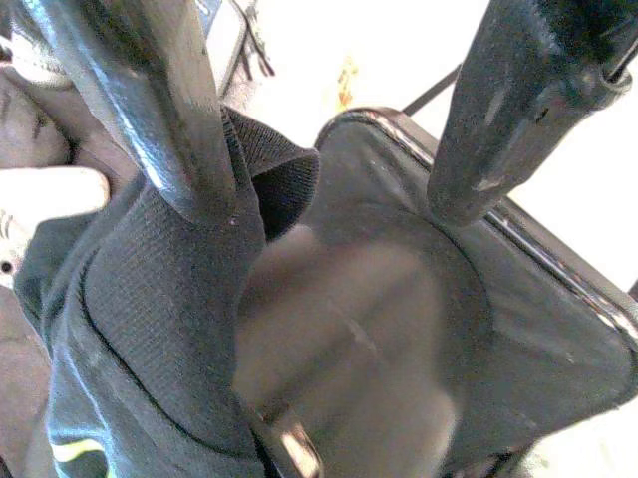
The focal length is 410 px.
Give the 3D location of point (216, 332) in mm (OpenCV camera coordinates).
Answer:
(-26, 25, 103)

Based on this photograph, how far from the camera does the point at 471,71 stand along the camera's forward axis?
0.072 metres

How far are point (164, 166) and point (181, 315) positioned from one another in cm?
4.2

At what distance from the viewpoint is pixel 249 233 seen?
113 mm

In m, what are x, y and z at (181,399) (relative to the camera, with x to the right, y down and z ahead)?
(-0.032, 0.040, 0.096)

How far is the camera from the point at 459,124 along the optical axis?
78mm

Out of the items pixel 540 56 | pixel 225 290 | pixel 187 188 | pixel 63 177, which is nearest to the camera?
pixel 540 56

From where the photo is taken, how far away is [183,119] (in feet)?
0.208

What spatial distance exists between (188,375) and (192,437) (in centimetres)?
1.5

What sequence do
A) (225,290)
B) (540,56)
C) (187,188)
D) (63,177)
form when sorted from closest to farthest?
1. (540,56)
2. (187,188)
3. (225,290)
4. (63,177)

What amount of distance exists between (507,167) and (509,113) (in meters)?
0.012

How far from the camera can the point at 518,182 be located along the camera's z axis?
78mm

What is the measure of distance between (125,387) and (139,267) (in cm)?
2.8

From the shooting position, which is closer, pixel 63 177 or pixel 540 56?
pixel 540 56

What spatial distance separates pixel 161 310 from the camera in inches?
3.78

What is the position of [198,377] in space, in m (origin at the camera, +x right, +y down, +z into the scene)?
(-0.029, 0.035, 0.098)

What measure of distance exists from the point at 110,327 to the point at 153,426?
0.026 metres

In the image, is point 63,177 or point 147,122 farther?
point 63,177

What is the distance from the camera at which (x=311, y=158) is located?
0.400 feet

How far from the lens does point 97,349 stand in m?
0.098

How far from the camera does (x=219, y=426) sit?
10.0 centimetres

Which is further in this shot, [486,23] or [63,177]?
[63,177]
